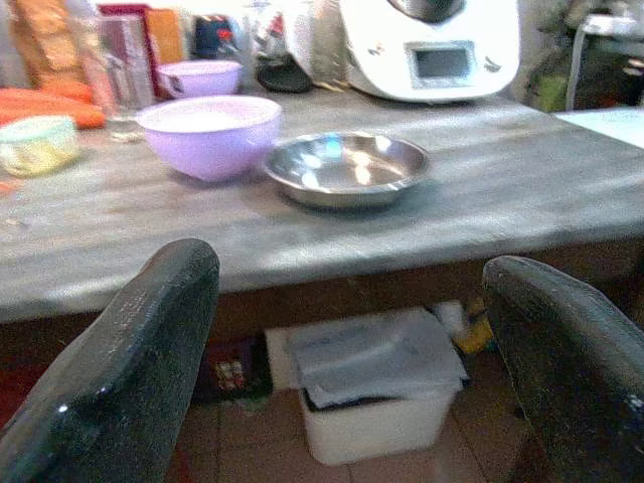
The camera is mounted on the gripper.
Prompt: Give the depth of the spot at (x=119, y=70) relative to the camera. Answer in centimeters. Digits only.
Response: 50.7

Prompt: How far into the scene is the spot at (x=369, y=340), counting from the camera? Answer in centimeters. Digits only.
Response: 83.2

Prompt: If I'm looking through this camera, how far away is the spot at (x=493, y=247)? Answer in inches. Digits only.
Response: 12.7

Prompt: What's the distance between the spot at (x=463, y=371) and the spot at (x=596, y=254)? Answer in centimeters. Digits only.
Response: 48.7

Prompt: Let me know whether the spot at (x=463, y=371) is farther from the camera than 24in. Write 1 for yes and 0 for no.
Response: 1

